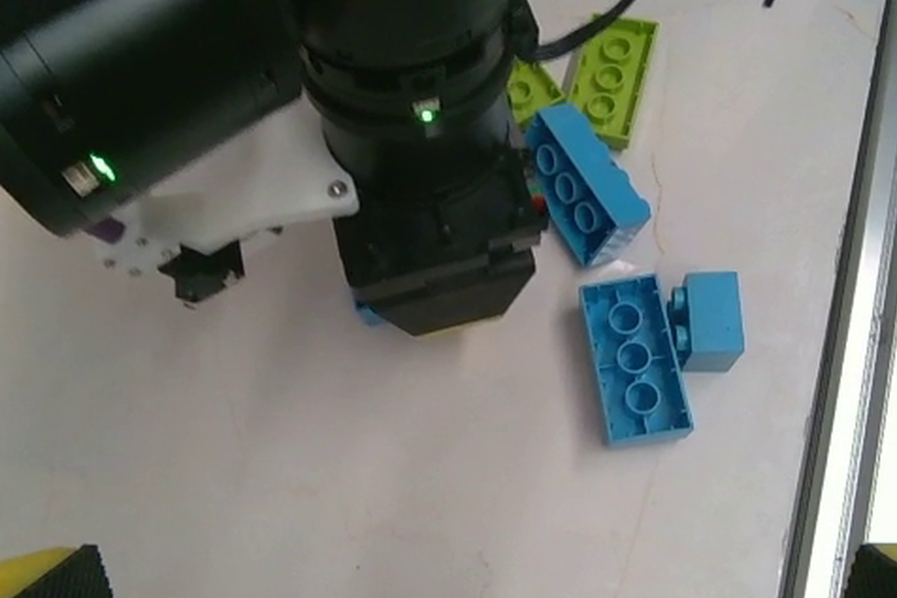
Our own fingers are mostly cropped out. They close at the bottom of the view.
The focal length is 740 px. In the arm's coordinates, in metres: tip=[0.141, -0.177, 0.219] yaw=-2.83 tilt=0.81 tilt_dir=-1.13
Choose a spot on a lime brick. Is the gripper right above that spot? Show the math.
Lime brick: at (538, 87)
Spot straight below the gripper: (547, 580)
Offset right in the image ≈ 0.008 m
Offset up in the image ≈ 0.216 m
Image right, in the arm's axes = (cos(yaw), sin(yaw)) = (cos(-2.83), sin(-2.83)) = (-0.952, -0.307)
Image up, in the arm's axes = (-sin(yaw), cos(yaw)) = (0.307, -0.952)
Move = offset right × image right + offset up × image up = 0.008 × (-0.952, -0.307) + 0.216 × (0.307, -0.952) = (0.059, -0.208) m
New position = tip + move = (0.141, -0.177) + (0.059, -0.208) = (0.200, -0.385) m
Distance to move = √(0.059² + (-0.208)²) = 0.216 m
Lined up (within 0.02 m)? 0.216 ≥ 0.02, so no
